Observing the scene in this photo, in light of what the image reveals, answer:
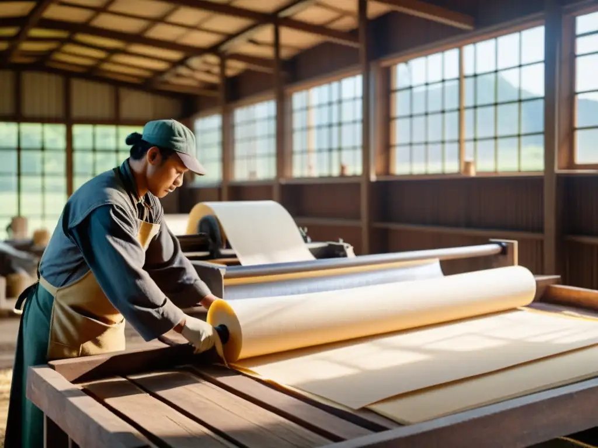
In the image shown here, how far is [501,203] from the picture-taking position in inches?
249

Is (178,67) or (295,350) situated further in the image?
(178,67)

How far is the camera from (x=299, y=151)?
380 inches

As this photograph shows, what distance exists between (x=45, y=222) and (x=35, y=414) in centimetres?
1210

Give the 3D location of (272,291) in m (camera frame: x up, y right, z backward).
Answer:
(-0.25, -0.10, -2.41)

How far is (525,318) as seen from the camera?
99.3 inches

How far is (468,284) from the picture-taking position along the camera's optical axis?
99.1 inches

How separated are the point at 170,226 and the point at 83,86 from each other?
866cm

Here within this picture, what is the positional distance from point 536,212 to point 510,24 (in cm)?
175

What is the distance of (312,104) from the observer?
9367 mm

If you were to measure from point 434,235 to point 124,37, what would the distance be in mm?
5469

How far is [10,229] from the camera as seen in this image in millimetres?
10859

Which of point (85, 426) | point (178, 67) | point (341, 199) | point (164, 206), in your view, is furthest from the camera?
point (164, 206)

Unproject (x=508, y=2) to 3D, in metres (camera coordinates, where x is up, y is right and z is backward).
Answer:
(2.08, 1.96, -6.16)

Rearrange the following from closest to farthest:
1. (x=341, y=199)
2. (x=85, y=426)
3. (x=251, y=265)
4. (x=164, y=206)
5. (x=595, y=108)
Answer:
(x=85, y=426) < (x=251, y=265) < (x=595, y=108) < (x=341, y=199) < (x=164, y=206)

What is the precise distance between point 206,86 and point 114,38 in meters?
3.32

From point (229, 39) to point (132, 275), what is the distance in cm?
840

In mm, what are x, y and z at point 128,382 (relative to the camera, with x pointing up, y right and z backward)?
(-414, -445, -1716)

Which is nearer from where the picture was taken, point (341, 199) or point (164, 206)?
point (341, 199)

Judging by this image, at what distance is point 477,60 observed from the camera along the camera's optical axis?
21.6 feet

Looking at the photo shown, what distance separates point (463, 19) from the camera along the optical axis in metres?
6.41

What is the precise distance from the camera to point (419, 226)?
7141 millimetres
